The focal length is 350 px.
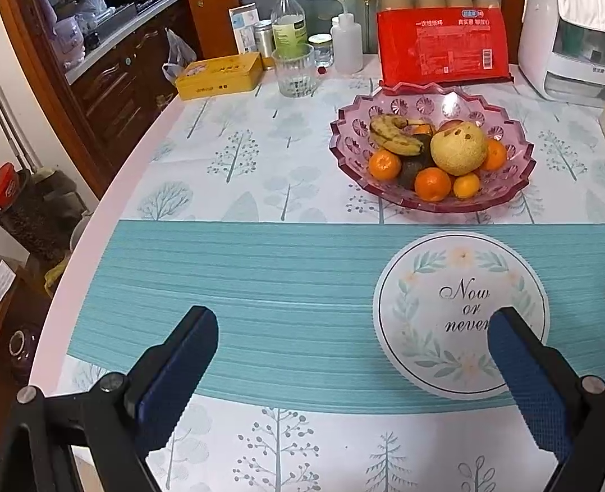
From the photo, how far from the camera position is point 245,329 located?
0.370 m

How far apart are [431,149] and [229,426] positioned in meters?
0.385

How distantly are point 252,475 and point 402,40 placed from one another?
674 millimetres

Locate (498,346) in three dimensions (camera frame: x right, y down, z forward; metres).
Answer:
(0.064, 0.035, 0.098)

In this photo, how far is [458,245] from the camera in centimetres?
38.6

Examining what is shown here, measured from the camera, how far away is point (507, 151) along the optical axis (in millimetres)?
385

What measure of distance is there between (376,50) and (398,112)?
350 mm

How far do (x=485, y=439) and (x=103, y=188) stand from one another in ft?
5.073

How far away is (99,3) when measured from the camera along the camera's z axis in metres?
1.167

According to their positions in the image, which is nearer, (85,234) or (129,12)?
(85,234)

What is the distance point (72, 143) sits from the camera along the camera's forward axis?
1.106 meters

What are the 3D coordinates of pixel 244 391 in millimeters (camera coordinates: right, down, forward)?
(-62, 149, 329)

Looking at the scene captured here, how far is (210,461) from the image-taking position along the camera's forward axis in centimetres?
28.9

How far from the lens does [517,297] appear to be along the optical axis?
0.333 m

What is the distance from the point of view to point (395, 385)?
30.9cm

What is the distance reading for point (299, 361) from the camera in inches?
13.42

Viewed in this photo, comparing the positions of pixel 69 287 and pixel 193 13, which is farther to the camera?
pixel 193 13

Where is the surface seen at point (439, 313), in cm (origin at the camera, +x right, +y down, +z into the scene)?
(14.4, 7.4, 34.3)

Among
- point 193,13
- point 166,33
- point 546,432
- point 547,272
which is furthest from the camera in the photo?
point 166,33

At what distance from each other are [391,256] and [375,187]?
0.086m

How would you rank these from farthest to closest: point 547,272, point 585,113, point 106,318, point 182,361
point 585,113
point 106,318
point 547,272
point 182,361

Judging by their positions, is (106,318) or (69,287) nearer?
(106,318)

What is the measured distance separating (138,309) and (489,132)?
0.549 metres
